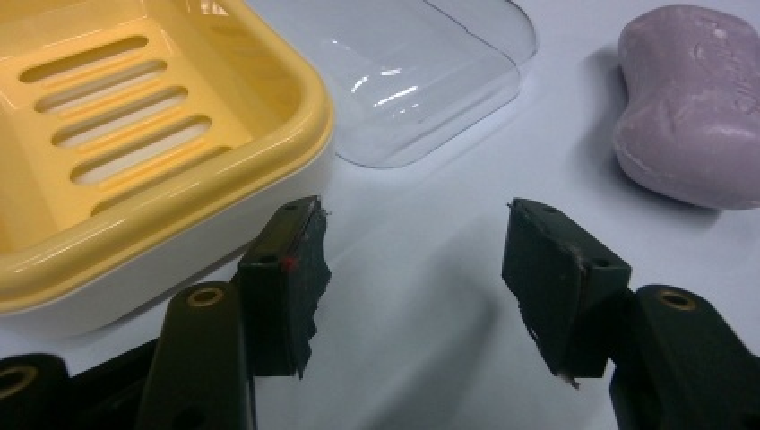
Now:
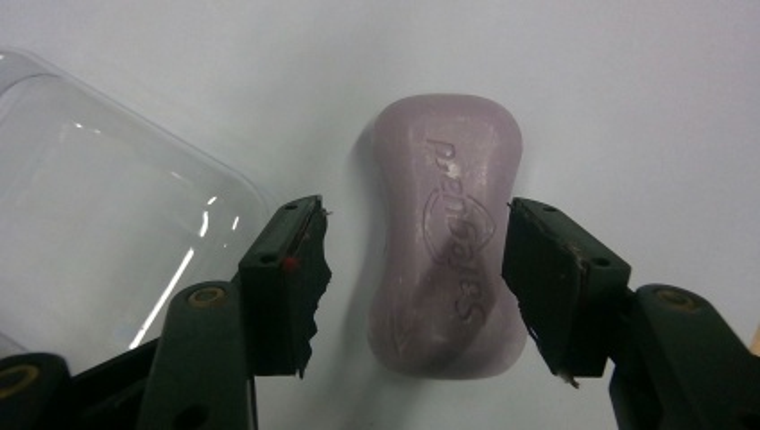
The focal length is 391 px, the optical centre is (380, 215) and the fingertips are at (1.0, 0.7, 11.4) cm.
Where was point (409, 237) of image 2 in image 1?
[681, 59]
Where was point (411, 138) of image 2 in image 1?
[679, 12]
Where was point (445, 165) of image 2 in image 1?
[713, 29]
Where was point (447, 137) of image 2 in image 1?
[710, 16]
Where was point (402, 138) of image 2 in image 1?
[670, 13]
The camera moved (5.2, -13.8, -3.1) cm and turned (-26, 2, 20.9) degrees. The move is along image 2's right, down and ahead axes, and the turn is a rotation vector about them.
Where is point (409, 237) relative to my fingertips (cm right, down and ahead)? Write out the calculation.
Same point in image 1: (681, 59)
Lens distortion: small
Without the rotation = (681, 59) rotated by (26, -2, -20.9) degrees = (648, -367)
Parallax in y = -367 - 237 = -604 px
Pixels from centre = -367 - 215 = -582 px
Depth = (focal length * move down - pixels from centre * move ahead) / parallax = (391 * (-13.8) - (-582) * (-3.1)) / (-604) = (-5395.8 - 1804.2) / (-604) = -7200 / (-604) = 11.9 cm
Right of the camera = (x - centre x) * depth / focal length = (409 - 380) * 11.9 / 391 = 0.9 cm
Down from the camera = (y - centre y) * depth / focal length = (237 - 215) * 11.9 / 391 = 0.7 cm
From the fingertips = (right, down, depth) - fingertips = (0.9, 0.7, 11.9) - (1.0, 0.7, 11.4) = (-0.1, 0.0, 0.5) cm
Between the fingers? maybe
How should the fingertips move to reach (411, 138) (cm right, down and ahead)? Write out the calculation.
Same point in image 1: (679, 12)
Lens distortion: small
Without the rotation = (679, 12) rotated by (26, -2, -20.9) degrees = (642, -475)
Parallax in y = -475 - 138 = -613 px
Pixels from centre = -475 - 215 = -690 px
Depth = (focal length * move down - pixels from centre * move ahead) / parallax = (391 * (-13.8) - (-690) * (-3.1)) / (-613) = (-5395.8 - 2139) / (-613) = -7534.8 / (-613) = 12.3 cm
Right of the camera = (x - centre x) * depth / focal length = (411 - 380) * 12.3 / 391 = 1.0 cm
Down from the camera = (y - centre y) * depth / focal length = (138 - 215) * 12.3 / 391 = -2.4 cm
From the fingertips = (right, down, depth) - fingertips = (1.0, -2.4, 12.3) - (1.0, 0.7, 11.4) = (0.0, -3.1, 0.9) cm
Between the fingers? no
